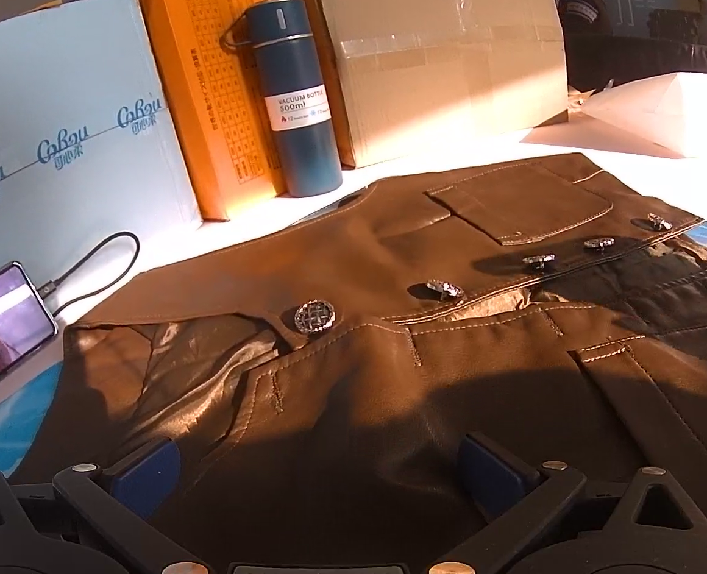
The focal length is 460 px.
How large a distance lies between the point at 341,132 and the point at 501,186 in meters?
0.242

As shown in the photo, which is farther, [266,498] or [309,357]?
[309,357]

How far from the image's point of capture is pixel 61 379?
241mm

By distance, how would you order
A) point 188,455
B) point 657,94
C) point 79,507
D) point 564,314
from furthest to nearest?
point 657,94
point 564,314
point 188,455
point 79,507

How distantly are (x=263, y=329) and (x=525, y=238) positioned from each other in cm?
17.5

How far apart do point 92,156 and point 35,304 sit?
141 mm

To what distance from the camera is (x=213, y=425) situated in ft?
0.603

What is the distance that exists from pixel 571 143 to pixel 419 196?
0.313m

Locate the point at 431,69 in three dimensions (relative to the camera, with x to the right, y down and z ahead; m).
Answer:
(0.104, -0.284, 0.539)

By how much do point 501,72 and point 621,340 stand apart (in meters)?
0.534

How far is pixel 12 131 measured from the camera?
0.921 ft

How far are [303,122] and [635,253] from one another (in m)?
0.340

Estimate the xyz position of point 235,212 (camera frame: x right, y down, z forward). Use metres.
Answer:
(-0.125, -0.081, 0.473)

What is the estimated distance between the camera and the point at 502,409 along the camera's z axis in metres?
0.165

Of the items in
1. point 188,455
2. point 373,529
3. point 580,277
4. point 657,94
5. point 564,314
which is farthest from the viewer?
point 657,94

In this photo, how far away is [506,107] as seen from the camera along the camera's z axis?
2.018 ft

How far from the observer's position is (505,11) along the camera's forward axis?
0.552 m

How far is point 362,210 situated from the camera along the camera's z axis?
36.7 cm

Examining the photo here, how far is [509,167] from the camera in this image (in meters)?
0.402

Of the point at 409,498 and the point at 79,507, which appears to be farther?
the point at 409,498

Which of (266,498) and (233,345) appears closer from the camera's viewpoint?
(266,498)

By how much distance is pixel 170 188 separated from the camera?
1.415 ft

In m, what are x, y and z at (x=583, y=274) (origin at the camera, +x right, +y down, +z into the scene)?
(0.131, -0.009, 0.236)
